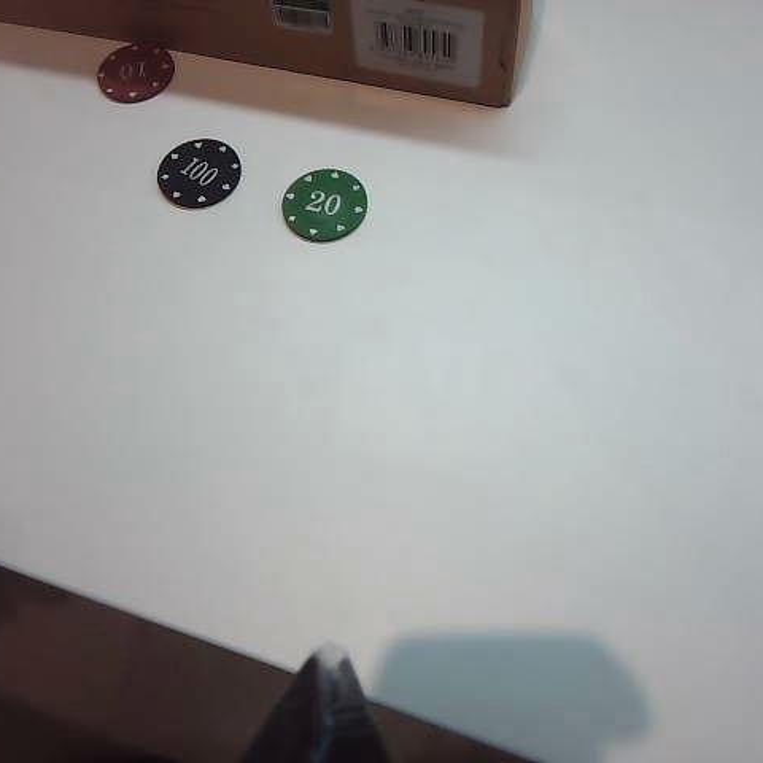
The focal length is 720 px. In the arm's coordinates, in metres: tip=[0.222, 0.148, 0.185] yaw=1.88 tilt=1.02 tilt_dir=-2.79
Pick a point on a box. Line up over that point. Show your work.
Box: pixel (258, 30)
Where the gripper would land: (403, 713)
Gap right in the picture ≈ -0.073 m
Gap up in the picture ≈ 0.292 m
Picture right, in the arm's axes = (cos(yaw), sin(yaw)) = (cos(1.88), sin(1.88)) = (-0.304, 0.953)
Picture up, in the arm's axes = (-sin(yaw), cos(yaw)) = (-0.953, -0.304)
Move = gap right × picture right + gap up × picture up = -0.073 × (-0.304, 0.953) + 0.292 × (-0.953, -0.304) = (-0.256, -0.158) m
New position = tip + move = (0.222, 0.148) + (-0.256, -0.158) = (-0.034, -0.010) m
Length of the move = √((-0.256)² + (-0.158)²) = 0.301 m
Already lined up (within 0.02 m)? 0.301 ≥ 0.02, so no
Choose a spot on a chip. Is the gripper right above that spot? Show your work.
Chip: pixel (137, 72)
Where the gripper would land: (403, 713)
Gap right in the picture ≈ -0.139 m
Gap up in the picture ≈ 0.290 m
Picture right, in the arm's axes = (cos(yaw), sin(yaw)) = (cos(1.88), sin(1.88)) = (-0.304, 0.953)
Picture up, in the arm's axes = (-sin(yaw), cos(yaw)) = (-0.953, -0.304)
Move = gap right × picture right + gap up × picture up = -0.139 × (-0.304, 0.953) + 0.290 × (-0.953, -0.304) = (-0.234, -0.221) m
New position = tip + move = (0.222, 0.148) + (-0.234, -0.221) = (-0.012, -0.073) m
Length of the move = √((-0.234)² + (-0.221)²) = 0.322 m
Lined up (within 0.02 m)? 0.322 ≥ 0.02, so no
